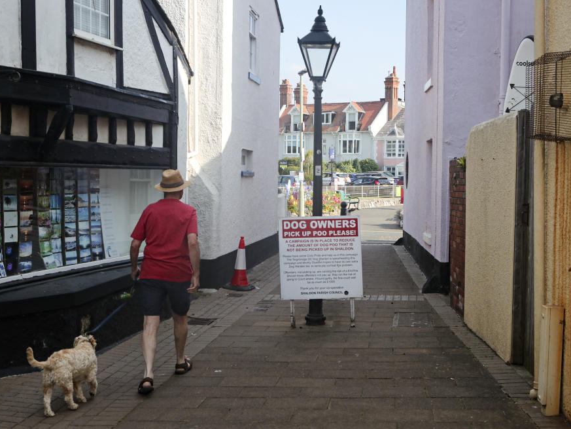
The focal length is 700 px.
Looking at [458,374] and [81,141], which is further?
[81,141]

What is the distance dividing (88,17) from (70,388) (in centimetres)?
422

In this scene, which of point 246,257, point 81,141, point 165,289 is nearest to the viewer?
point 165,289

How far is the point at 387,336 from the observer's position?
7951 mm

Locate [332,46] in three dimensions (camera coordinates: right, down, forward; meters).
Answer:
(0.61, -2.17, 9.01)

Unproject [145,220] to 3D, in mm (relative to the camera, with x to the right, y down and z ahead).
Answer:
(-1247, 52, 6229)

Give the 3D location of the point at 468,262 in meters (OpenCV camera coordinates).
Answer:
(2.15, 0.57, 8.20)

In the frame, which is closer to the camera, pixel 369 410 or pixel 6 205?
pixel 369 410

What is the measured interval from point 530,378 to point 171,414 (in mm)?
3049

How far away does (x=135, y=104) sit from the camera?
8.32 meters

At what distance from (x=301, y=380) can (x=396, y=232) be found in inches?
827

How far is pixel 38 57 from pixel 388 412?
4.62m

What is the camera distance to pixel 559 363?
16.5 ft

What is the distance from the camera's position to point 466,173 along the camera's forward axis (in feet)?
27.3

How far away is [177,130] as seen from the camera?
31.6ft

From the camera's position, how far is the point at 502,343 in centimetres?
667

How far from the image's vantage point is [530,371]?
616 centimetres

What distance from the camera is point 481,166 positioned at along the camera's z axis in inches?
297

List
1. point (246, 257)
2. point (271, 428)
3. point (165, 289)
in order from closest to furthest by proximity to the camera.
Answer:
point (271, 428), point (165, 289), point (246, 257)

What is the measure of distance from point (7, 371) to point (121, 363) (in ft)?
3.55

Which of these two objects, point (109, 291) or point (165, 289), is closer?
point (165, 289)

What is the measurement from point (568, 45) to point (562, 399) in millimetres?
2537

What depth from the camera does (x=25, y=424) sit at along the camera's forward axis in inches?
204
